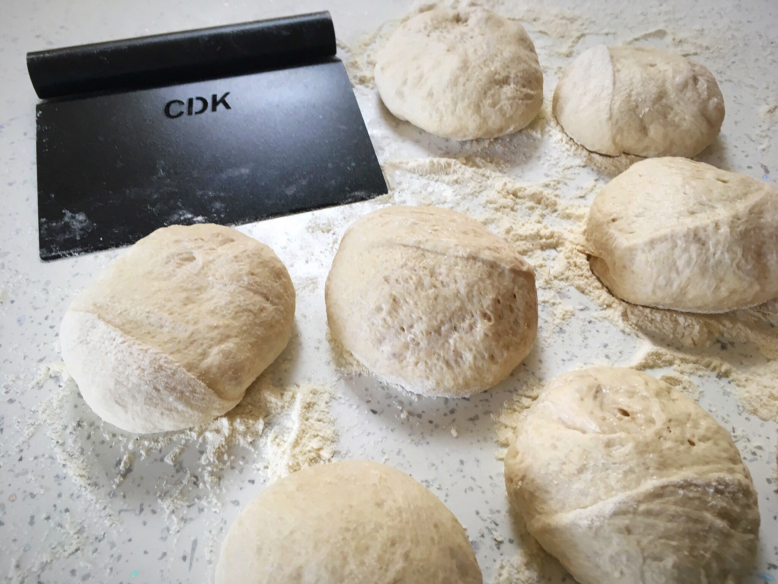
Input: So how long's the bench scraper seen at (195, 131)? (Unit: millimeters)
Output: 156 mm
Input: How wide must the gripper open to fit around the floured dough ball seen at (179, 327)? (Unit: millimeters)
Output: 86 mm
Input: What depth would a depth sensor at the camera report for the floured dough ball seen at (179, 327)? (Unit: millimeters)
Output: 253 mm
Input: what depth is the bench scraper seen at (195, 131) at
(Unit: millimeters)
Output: 347 mm
